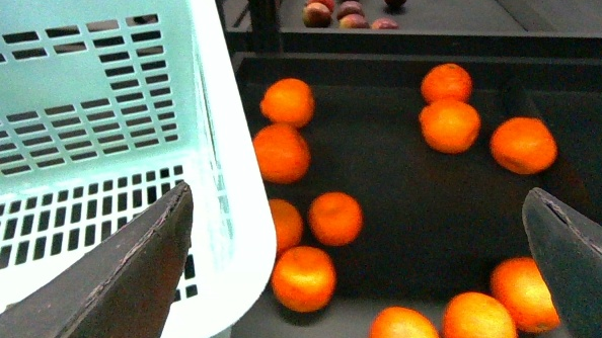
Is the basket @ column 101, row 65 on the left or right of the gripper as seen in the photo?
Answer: left
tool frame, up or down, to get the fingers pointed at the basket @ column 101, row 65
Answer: down
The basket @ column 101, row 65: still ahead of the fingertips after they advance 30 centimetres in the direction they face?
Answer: no
